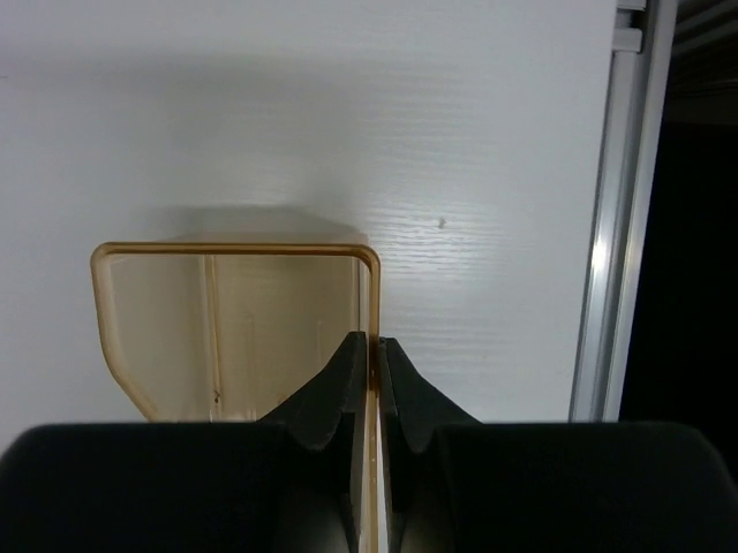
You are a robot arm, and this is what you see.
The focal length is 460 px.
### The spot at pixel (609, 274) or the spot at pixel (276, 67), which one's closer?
the spot at pixel (276, 67)

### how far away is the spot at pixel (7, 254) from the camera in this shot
about 17.8cm

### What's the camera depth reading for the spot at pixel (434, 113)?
about 18.7cm

